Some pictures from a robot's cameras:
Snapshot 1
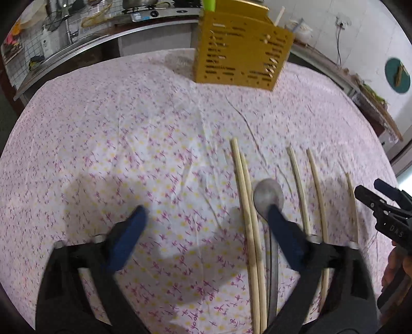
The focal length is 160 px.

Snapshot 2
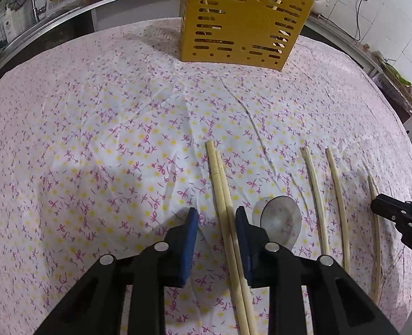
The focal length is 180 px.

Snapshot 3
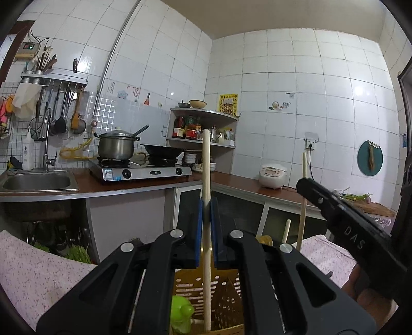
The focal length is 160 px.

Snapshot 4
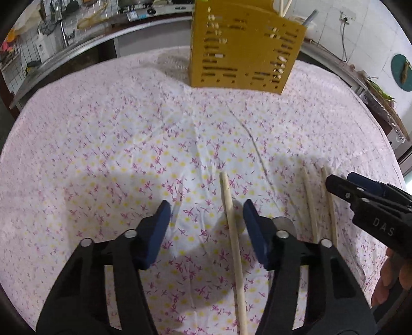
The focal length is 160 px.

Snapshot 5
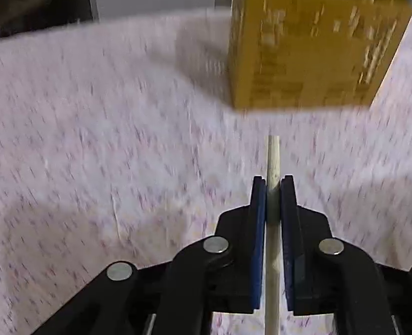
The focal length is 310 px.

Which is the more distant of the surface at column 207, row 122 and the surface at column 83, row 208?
the surface at column 207, row 122
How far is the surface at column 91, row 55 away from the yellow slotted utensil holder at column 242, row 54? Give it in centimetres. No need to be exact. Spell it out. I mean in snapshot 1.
eighty-four centimetres
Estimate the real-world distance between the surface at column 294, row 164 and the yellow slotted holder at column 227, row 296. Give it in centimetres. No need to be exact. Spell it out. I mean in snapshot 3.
one hundred fifty-two centimetres
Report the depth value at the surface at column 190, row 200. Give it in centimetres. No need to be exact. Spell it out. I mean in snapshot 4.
thirteen centimetres
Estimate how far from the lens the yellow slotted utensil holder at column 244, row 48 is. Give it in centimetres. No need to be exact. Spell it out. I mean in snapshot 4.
sixteen centimetres
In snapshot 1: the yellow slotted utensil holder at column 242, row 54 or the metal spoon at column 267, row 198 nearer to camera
the metal spoon
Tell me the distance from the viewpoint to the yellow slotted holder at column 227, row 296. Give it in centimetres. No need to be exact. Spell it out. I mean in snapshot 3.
fifteen centimetres
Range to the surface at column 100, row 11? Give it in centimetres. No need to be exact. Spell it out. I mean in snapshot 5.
eighty-four centimetres
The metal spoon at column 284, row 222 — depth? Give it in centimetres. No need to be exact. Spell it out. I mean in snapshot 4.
twelve centimetres
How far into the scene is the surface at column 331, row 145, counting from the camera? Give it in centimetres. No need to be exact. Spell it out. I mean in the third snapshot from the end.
one hundred seventeen centimetres
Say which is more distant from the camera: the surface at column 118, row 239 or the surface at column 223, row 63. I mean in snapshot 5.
the surface at column 223, row 63
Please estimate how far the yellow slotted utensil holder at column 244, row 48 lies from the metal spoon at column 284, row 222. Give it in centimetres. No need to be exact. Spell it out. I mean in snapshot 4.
twenty-one centimetres
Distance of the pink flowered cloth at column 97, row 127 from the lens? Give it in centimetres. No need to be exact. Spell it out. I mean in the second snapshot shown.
fifteen centimetres
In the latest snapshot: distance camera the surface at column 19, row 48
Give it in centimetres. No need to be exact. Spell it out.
thirty-six centimetres
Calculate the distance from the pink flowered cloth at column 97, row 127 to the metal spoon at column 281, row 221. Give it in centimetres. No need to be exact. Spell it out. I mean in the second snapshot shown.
eighteen centimetres
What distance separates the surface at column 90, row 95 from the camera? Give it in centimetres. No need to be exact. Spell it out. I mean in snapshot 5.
thirty centimetres
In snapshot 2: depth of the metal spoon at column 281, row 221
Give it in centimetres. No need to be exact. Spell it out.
twelve centimetres
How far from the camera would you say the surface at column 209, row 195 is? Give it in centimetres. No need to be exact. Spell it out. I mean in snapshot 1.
fifteen centimetres
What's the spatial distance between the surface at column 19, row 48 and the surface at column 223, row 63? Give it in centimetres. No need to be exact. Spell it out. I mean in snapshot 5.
twenty-nine centimetres
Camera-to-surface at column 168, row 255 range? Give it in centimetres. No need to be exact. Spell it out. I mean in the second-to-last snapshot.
ten centimetres
